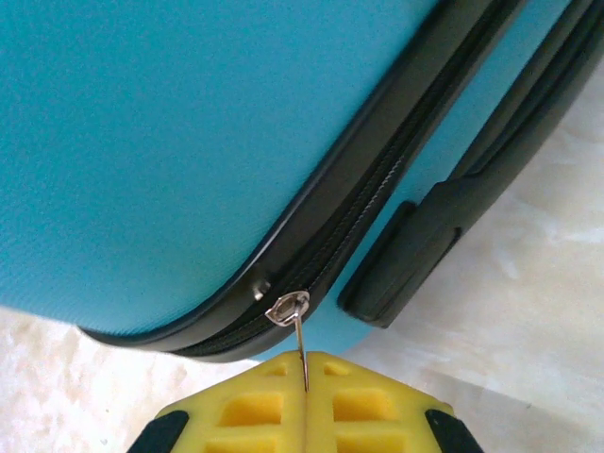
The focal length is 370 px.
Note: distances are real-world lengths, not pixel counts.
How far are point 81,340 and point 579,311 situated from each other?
331mm

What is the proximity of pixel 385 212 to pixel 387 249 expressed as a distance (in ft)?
0.044

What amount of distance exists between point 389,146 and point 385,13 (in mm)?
31

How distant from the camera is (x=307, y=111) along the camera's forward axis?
3.18 inches

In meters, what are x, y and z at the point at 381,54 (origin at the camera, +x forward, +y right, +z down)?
(0.085, 0.018, -0.040)

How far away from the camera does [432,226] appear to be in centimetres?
12.3

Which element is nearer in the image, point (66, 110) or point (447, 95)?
point (66, 110)

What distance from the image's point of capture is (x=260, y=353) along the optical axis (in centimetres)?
11.3

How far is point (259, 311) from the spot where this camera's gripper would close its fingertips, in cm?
1.9

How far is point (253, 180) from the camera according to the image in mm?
82

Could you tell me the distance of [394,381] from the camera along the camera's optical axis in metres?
0.074

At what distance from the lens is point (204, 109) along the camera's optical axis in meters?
0.068

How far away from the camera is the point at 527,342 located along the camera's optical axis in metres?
0.161

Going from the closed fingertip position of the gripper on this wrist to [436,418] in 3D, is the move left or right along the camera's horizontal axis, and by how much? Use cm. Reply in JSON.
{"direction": "right", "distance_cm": 2.2}

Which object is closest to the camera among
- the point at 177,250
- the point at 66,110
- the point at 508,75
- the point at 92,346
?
the point at 66,110

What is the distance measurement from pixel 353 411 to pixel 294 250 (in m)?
0.039

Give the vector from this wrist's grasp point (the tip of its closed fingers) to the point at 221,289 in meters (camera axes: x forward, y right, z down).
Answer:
(-0.002, -0.021, -0.021)

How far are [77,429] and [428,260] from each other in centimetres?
27.4

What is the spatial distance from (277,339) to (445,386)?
10.3 cm

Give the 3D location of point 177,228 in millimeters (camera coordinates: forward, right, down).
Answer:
(77, -26, 0)

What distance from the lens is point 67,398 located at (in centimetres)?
27.6

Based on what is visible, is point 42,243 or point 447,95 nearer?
point 42,243

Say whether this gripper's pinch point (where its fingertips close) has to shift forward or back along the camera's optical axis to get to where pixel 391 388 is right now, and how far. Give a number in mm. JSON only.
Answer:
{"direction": "back", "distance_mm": 23}

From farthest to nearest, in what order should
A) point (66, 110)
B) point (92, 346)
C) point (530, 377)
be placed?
point (92, 346)
point (530, 377)
point (66, 110)

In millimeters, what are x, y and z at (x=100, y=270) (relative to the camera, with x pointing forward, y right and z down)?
(73, -40, 8)

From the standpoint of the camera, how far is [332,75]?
0.080 m
